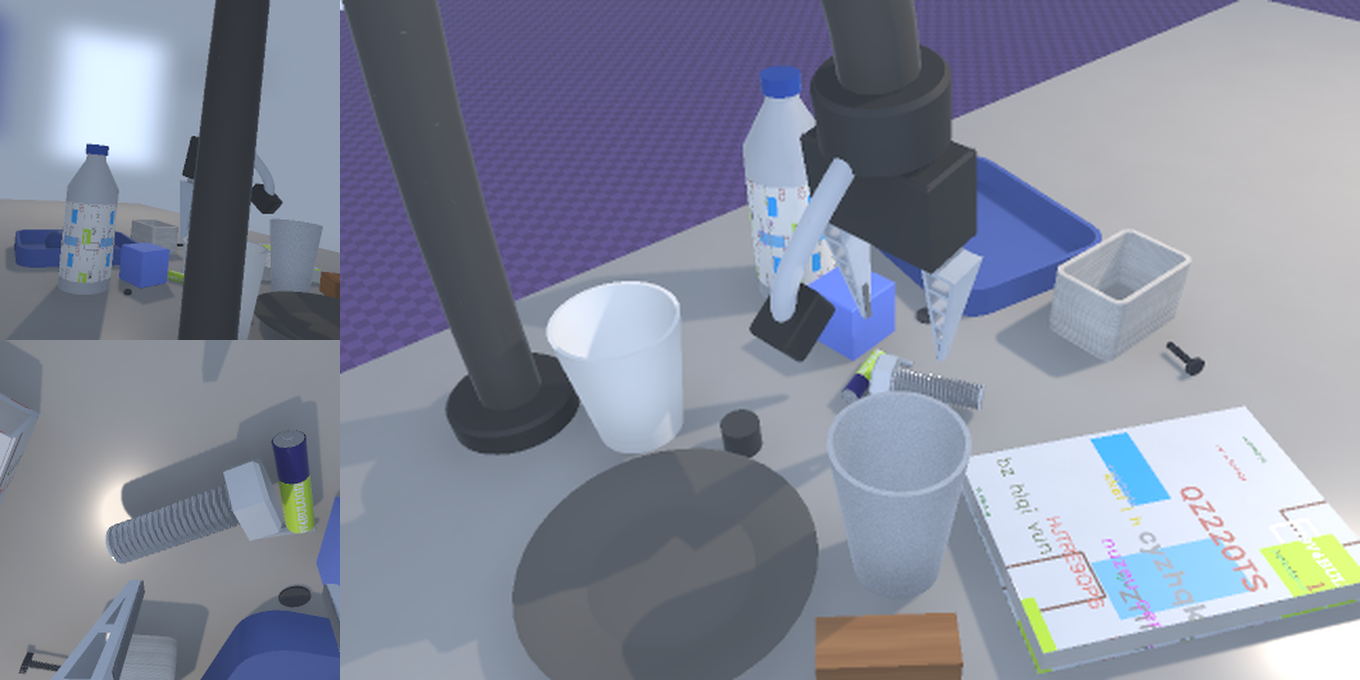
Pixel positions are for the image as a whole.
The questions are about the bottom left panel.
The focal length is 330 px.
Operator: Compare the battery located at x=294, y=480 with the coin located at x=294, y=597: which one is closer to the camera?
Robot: The battery
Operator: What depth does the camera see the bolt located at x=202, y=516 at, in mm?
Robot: 140 mm
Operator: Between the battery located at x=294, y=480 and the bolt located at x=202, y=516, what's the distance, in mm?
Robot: 42 mm
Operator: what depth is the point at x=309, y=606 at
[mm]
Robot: 215 mm
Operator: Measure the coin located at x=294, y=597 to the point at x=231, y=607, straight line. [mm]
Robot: 43 mm
